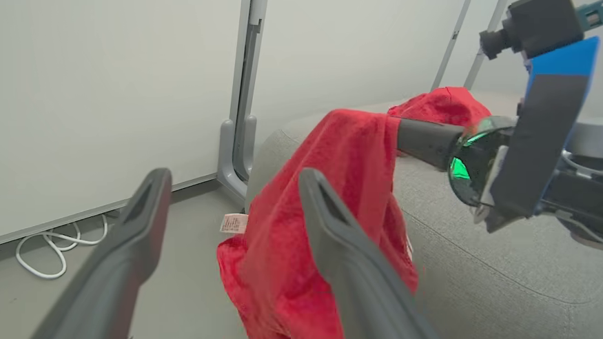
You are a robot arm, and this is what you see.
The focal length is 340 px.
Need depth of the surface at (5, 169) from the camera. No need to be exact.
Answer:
541 mm.
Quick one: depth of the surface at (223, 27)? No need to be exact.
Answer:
738 mm.
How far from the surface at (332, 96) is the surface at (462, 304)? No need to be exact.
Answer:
836 mm.
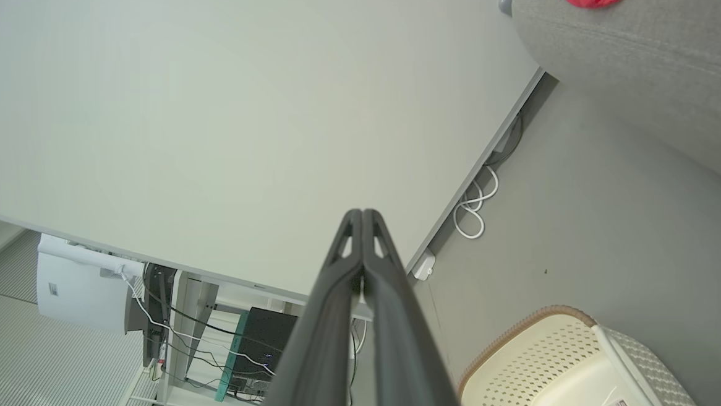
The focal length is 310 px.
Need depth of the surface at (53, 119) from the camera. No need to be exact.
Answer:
646 mm.
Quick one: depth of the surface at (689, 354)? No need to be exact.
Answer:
343 mm.
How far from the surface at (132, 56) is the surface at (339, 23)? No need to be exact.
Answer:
424 mm.
